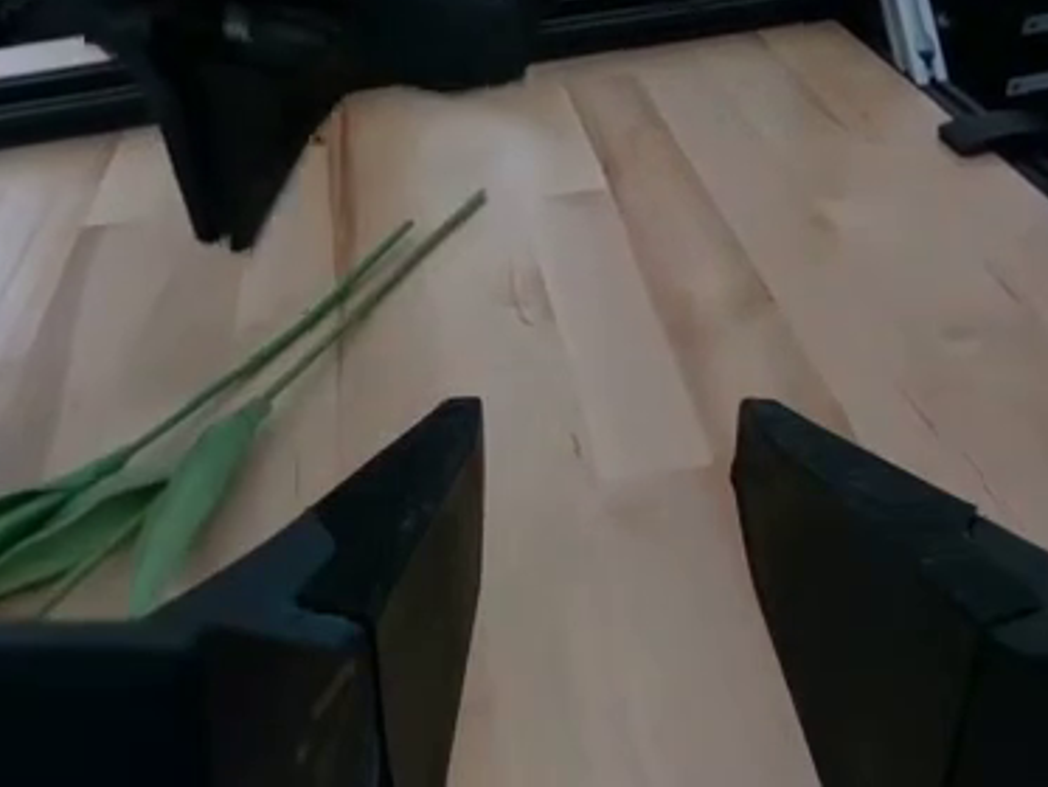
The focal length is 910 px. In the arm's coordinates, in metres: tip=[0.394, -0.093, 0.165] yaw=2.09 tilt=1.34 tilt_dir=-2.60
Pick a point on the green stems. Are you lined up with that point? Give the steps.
Green stems: at (240, 408)
Where the gripper would land if it went straight down: below the picture
Gap right in the picture: about -0.143 m
Gap up in the picture: about 0.195 m
Picture right, in the arm's axes = (cos(yaw), sin(yaw)) = (cos(2.09), sin(2.09)) = (-0.496, 0.868)
Picture up, in the arm's axes = (-sin(yaw), cos(yaw)) = (-0.868, -0.496)
Move = gap right * picture right + gap up * picture up = -0.143 * (-0.496, 0.868) + 0.195 * (-0.868, -0.496) = (-0.098, -0.221) m
Target = tip + move = (0.394, -0.093) + (-0.098, -0.221) = (0.296, -0.314) m
Length of the move = sqrt((-0.098)^2 + (-0.221)^2) = 0.242 m
Lined up (within 0.02 m)? 0.242 >= 0.02, so no
